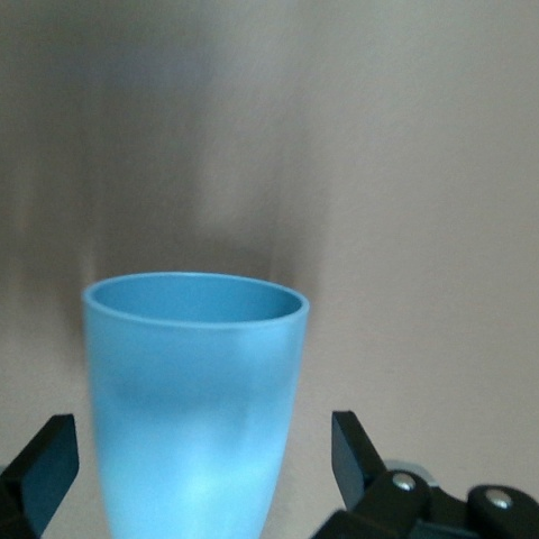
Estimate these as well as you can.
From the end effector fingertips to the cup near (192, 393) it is 4.0 centimeters.
